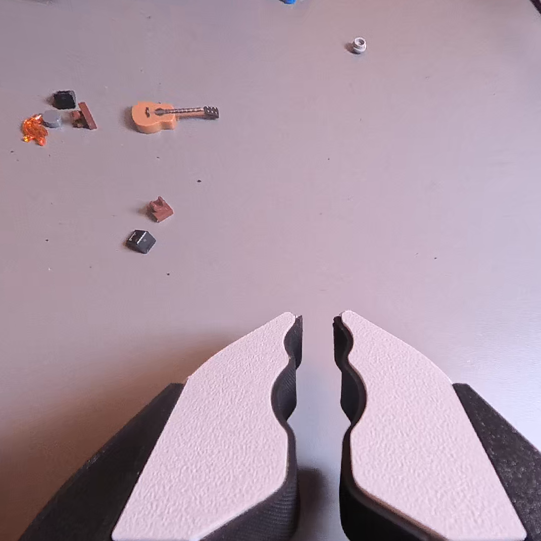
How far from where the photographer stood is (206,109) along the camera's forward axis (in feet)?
0.719

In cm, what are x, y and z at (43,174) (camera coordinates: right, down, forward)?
(-9.7, -3.8, 20.3)

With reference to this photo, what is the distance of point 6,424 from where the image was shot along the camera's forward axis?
14.9 centimetres

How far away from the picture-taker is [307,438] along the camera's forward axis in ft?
0.482

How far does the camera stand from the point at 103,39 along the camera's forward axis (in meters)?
0.245

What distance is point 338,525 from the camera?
0.431 feet

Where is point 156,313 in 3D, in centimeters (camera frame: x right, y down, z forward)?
(-4.5, 2.0, 17.1)

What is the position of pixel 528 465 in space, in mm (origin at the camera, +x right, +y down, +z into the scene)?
(48, 36, 64)

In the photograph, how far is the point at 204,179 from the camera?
20.5 cm

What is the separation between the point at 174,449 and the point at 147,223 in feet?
0.433

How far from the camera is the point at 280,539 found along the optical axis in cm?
6.7

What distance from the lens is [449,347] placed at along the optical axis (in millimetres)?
166

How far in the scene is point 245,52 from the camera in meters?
0.248
